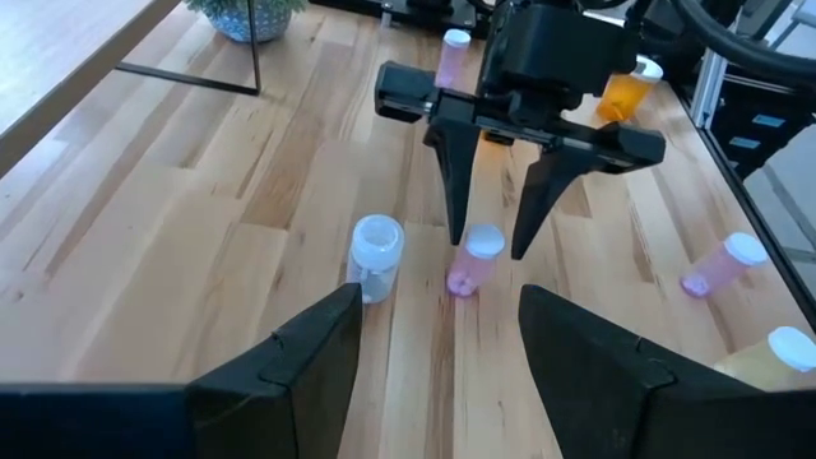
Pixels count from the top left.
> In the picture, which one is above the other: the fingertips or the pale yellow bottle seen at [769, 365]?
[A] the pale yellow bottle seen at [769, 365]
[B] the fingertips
B
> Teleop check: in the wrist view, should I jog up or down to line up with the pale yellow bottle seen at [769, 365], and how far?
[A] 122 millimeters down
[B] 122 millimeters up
A
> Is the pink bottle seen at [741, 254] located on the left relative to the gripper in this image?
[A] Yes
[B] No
B
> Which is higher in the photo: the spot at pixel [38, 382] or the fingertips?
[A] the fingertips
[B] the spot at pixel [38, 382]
A
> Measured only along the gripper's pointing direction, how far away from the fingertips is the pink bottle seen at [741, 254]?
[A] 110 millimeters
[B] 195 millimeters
B
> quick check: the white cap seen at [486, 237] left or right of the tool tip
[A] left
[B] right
B
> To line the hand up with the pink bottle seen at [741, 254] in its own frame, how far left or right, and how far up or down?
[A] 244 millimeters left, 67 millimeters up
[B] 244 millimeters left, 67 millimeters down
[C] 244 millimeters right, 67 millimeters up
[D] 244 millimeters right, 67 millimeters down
D
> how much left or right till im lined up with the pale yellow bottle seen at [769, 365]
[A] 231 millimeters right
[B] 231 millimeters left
A
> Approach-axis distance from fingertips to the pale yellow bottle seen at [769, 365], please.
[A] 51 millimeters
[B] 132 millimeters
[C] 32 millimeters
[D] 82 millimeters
B
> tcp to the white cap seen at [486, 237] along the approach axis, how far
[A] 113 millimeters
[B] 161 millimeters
B
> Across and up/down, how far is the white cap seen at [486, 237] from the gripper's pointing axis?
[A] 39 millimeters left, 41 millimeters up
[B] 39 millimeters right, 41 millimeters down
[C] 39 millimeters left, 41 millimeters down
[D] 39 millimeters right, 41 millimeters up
B
